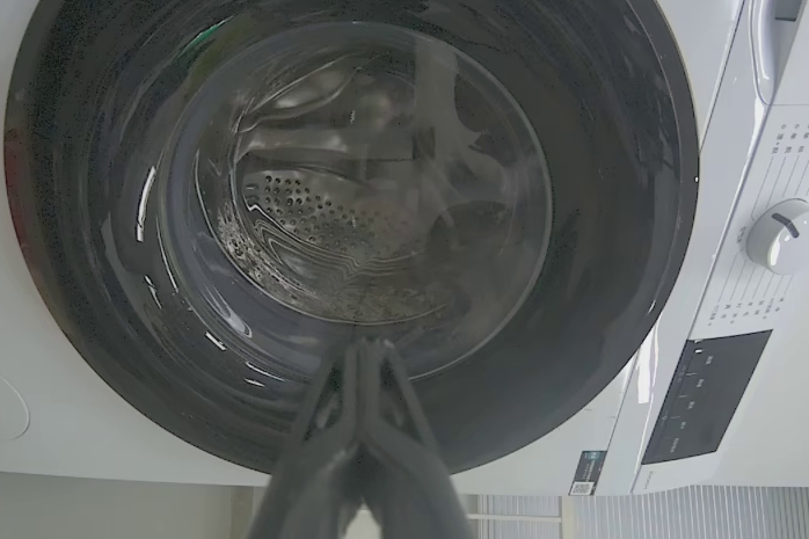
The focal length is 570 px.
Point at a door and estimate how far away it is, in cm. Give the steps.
Location: (96, 210)
Edges: (9, 197), (695, 197)
Apparent size = 695 - 9 = 686 px
Real size ≈ 49.4 cm
Distance from the camera = focal length * real size / apparent size = 570 * 49.4 / 686 = 41.0 cm
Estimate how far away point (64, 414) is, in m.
0.580
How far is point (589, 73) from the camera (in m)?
0.363
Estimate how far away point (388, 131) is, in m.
0.453
